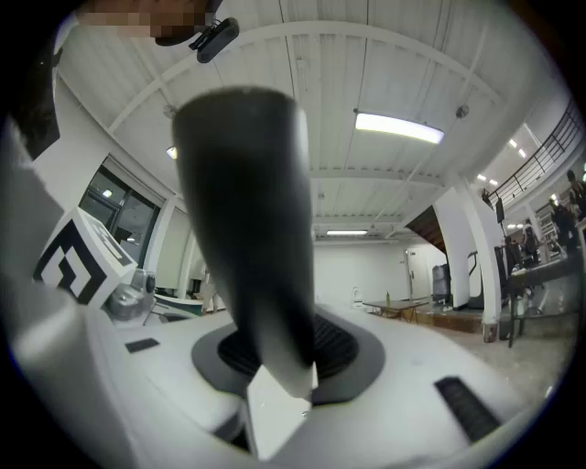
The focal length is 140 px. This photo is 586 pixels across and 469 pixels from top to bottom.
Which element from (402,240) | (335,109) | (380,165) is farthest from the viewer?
(402,240)

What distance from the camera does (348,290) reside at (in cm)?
454.2

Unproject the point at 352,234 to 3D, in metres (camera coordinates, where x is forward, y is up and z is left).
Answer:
(5.151, -0.113, -2.409)

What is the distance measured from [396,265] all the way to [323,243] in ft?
9.921

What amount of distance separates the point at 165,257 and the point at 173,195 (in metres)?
1.510

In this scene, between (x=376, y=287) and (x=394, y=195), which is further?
(x=376, y=287)

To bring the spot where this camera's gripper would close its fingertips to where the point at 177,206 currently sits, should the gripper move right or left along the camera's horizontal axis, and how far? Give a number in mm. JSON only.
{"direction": "left", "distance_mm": 2838}

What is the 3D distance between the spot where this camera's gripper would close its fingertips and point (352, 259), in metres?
5.430

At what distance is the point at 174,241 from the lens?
2896 mm

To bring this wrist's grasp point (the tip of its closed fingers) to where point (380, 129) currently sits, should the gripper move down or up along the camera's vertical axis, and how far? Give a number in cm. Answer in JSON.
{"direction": "up", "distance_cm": 121.1}

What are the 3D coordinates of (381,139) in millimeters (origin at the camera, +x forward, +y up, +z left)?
(1601, 1367, -1327)

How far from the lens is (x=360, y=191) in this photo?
2.799 m

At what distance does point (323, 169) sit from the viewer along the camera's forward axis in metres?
2.295

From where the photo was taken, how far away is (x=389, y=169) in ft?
6.831

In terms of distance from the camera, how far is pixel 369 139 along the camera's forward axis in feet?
5.398

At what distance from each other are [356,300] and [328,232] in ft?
8.676

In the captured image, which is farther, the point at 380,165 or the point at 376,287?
the point at 376,287

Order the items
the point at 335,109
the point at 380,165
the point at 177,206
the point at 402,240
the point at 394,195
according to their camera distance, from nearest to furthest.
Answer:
the point at 335,109 → the point at 380,165 → the point at 394,195 → the point at 177,206 → the point at 402,240

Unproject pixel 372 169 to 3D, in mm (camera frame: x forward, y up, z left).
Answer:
(2172, 1128, -1461)

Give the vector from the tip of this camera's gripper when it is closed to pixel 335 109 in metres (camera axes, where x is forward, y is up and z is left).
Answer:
(1.213, 1.558, -0.547)

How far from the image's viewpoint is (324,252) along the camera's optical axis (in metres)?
5.190

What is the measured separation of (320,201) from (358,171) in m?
1.189

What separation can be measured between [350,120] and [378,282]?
16.736 feet

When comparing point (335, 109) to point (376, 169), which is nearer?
point (335, 109)

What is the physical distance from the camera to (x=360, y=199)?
119.88 inches

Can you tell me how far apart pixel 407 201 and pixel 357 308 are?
3.515 m

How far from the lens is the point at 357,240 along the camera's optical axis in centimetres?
483.3
